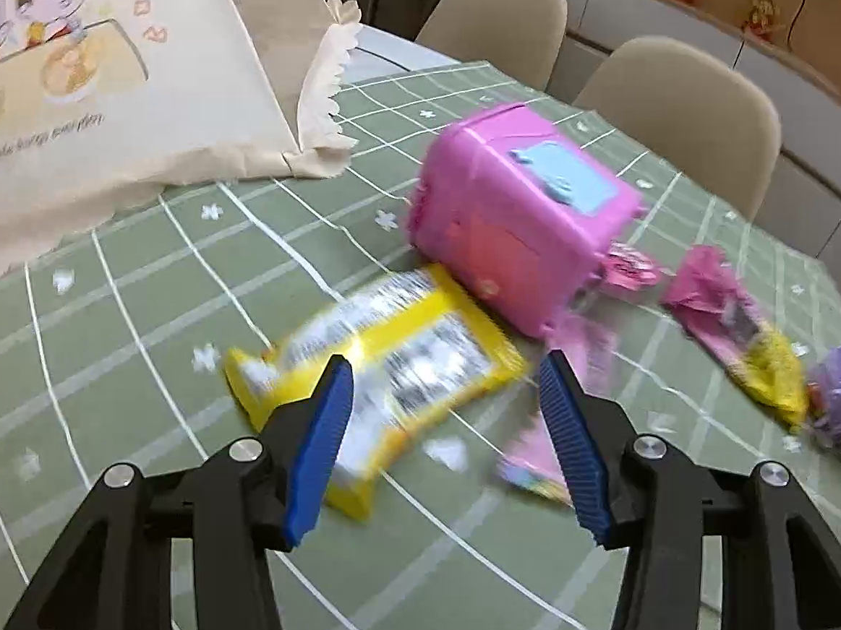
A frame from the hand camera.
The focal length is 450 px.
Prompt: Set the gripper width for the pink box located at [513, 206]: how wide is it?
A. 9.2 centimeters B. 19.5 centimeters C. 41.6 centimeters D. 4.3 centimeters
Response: A

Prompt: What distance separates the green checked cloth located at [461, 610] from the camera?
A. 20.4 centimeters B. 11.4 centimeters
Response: B

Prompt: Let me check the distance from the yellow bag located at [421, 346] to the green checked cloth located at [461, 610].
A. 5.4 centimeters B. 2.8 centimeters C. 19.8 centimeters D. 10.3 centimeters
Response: D

